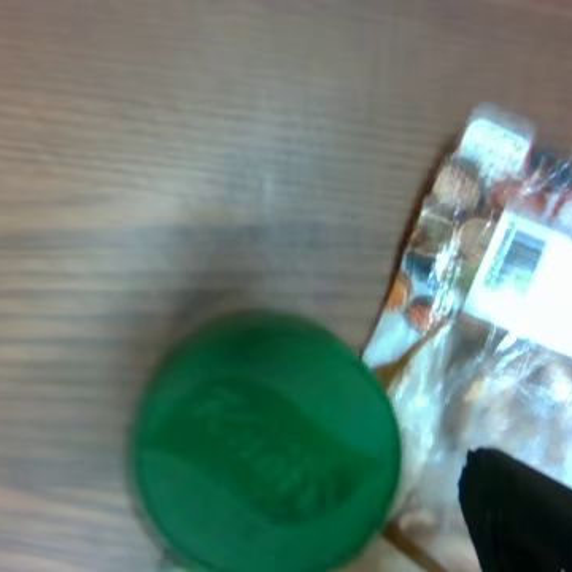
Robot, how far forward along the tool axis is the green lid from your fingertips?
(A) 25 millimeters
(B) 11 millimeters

A

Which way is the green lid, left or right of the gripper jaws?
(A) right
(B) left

A

